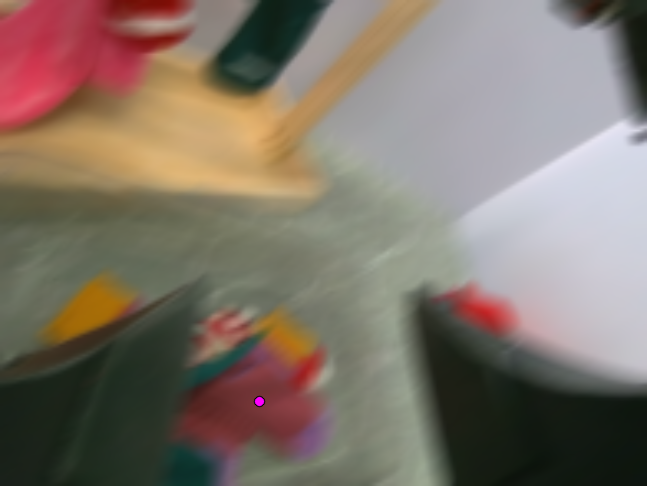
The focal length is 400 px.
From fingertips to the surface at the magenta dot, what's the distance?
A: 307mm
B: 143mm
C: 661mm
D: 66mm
A

